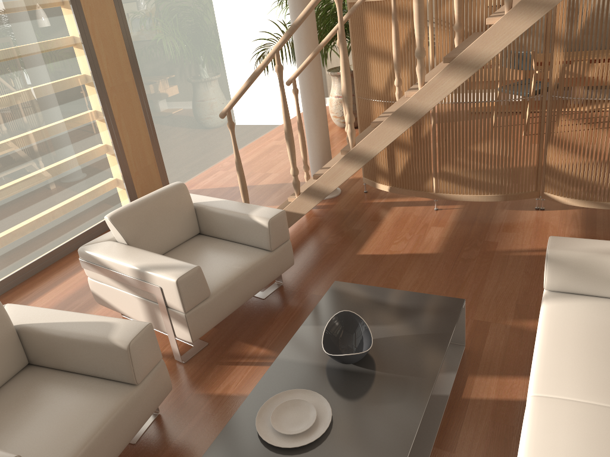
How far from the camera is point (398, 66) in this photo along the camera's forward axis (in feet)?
12.1

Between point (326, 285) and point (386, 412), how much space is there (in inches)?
58.4

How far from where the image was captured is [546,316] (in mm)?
2262

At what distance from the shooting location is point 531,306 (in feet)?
9.69

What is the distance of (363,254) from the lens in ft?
12.3

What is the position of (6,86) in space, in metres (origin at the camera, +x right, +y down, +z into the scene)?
(-2.16, -1.03, 3.81)

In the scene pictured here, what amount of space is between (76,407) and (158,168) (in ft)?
11.4

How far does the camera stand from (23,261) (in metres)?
4.05

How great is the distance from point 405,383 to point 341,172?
1.45m

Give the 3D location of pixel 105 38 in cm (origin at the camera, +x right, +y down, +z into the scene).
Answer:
(-172, -164, 456)

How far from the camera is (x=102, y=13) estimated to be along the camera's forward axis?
14.8 ft

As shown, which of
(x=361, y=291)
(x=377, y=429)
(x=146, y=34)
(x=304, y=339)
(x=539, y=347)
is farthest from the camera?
(x=146, y=34)

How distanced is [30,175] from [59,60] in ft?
3.09

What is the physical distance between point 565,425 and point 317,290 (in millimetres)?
1859

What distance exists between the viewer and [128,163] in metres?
4.91

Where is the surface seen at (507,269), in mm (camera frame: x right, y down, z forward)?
(1272, 260, 3321)

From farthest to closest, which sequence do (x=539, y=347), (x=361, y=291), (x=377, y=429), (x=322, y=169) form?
1. (x=322, y=169)
2. (x=361, y=291)
3. (x=539, y=347)
4. (x=377, y=429)

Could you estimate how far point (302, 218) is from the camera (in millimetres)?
4440

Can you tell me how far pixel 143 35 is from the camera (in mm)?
4965

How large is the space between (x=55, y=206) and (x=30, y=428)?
2597mm

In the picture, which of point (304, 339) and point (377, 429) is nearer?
point (377, 429)

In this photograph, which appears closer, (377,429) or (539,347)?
(377,429)

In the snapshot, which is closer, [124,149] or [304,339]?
[304,339]
